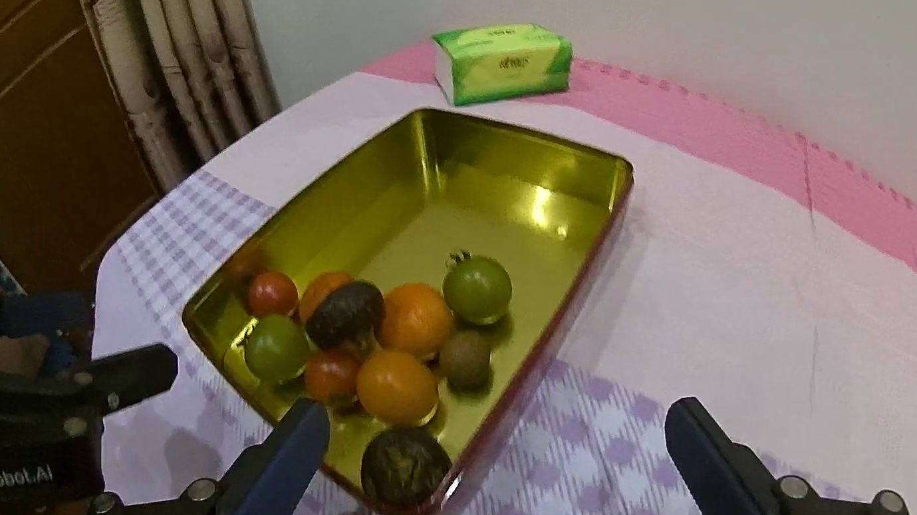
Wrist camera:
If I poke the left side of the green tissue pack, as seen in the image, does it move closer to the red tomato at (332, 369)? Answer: no
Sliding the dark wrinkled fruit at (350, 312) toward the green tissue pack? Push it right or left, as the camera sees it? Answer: right
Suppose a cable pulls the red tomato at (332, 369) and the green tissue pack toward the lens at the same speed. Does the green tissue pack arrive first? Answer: no
